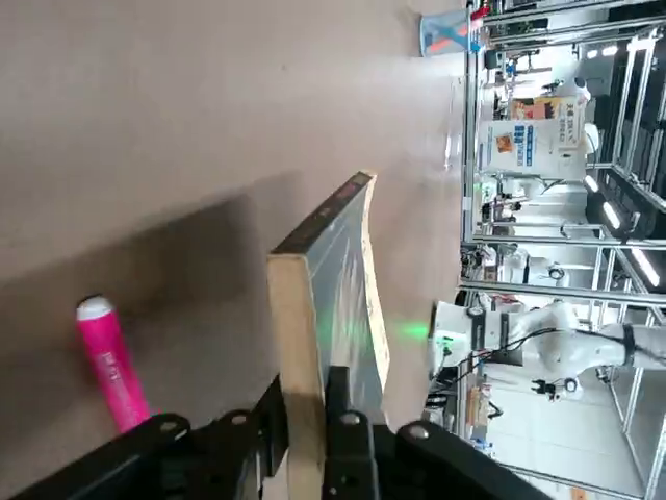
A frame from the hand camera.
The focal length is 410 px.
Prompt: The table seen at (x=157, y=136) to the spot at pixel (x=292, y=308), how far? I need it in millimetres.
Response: 159 mm

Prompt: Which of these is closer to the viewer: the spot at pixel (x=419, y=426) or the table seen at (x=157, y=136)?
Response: the spot at pixel (x=419, y=426)

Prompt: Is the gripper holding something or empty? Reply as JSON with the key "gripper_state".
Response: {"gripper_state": "holding something"}

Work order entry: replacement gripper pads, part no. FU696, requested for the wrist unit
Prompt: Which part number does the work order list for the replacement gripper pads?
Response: FU696

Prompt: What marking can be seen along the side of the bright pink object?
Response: Small pale lettering

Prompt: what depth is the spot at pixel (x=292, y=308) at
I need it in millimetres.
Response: 122 mm

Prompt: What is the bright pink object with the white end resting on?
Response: It is lying on the brownish tabletop.

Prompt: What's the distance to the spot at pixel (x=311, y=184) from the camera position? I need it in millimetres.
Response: 407 mm

